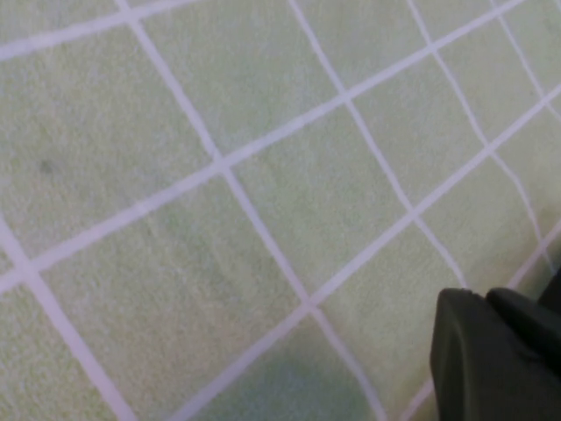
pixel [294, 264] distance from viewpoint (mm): 127
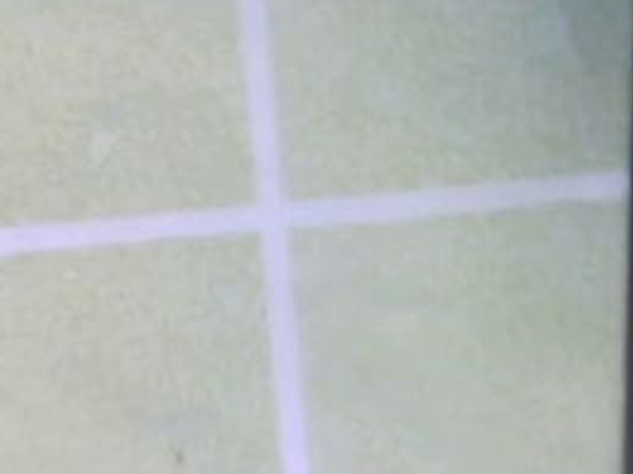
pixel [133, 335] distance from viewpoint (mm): 148
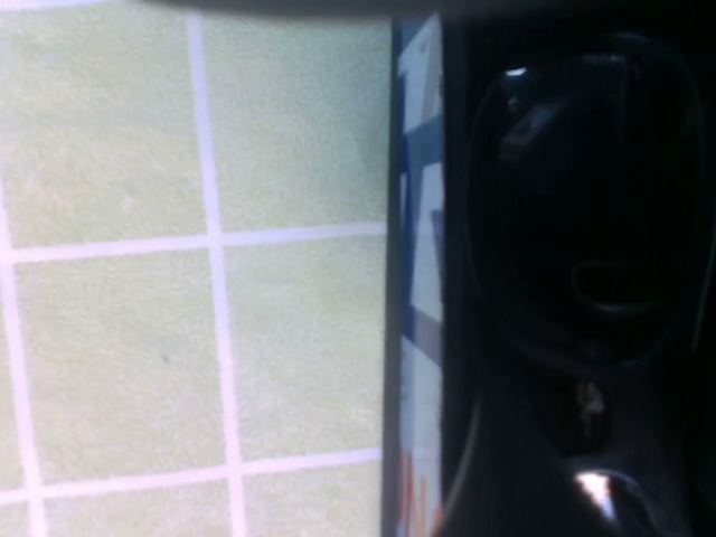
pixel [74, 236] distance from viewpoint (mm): 134
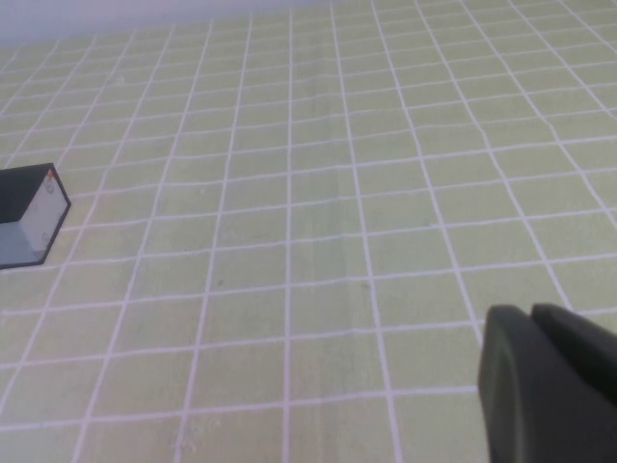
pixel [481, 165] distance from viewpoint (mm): 423
